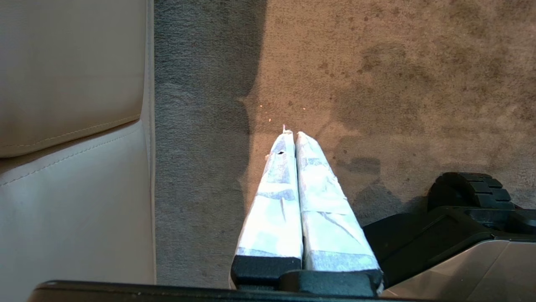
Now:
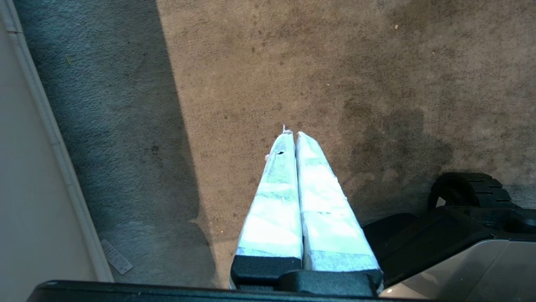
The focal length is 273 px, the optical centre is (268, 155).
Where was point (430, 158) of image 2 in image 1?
[519, 88]
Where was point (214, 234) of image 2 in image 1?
[260, 121]
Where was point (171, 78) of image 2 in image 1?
out of view
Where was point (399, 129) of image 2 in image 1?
[498, 45]
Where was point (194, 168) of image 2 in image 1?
[262, 34]
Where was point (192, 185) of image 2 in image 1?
[254, 54]
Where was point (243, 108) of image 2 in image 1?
out of view
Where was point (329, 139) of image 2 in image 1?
[422, 37]
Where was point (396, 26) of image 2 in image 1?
out of view
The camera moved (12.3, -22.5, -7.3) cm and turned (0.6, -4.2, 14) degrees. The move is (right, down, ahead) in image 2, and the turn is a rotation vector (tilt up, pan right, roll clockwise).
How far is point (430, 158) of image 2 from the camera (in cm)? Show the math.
Same point in image 1: (519, 88)
Lens distortion: small
Corrected for the turn = (519, 88) rotated by (-0.6, 4.2, -14) degrees = (532, 21)
Shift in y = 21 − 158 = -137 px
Pixels from centre = 21 − 155 = -134 px
Depth = (focal length × move down − pixels from centre × move ahead) ÷ shift = (273 × (-22.5) − (-134) × (-7.3)) ÷ (-137) = (-6142.5 − 978.2) ÷ (-137) = -7120.7 ÷ (-137) = 52.0 cm
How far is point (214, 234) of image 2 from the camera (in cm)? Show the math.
Same point in image 1: (260, 121)
Lens distortion: small
Corrected for the turn = (260, 121) rotated by (-0.6, 4.2, -14) degrees = (272, 124)
Shift in y = 124 − 234 = -110 px
Pixels from centre = 124 − 155 = -31 px
Depth = (focal length × move down − pixels from centre × move ahead) ÷ shift = (273 × (-22.5) − (-31) × (-7.3)) ÷ (-110) = (-6142.5 − 226.3) ÷ (-110) = -6368.8 ÷ (-110) = 57.9 cm
